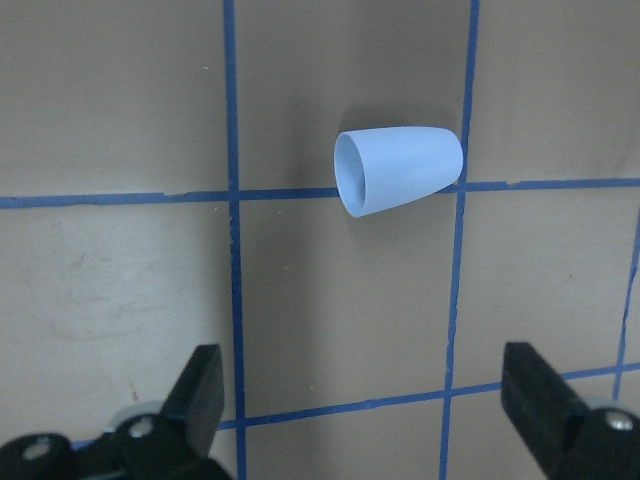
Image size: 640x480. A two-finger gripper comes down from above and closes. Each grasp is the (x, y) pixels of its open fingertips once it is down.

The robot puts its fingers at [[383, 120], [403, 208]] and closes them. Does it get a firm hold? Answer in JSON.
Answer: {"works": true}

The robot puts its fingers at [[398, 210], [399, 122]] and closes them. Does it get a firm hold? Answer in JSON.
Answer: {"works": true}

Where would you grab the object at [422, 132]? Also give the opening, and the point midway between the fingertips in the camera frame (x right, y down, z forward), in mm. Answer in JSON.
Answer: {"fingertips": [[397, 115], [406, 213]], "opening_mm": 90, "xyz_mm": [68, -68, 433]}

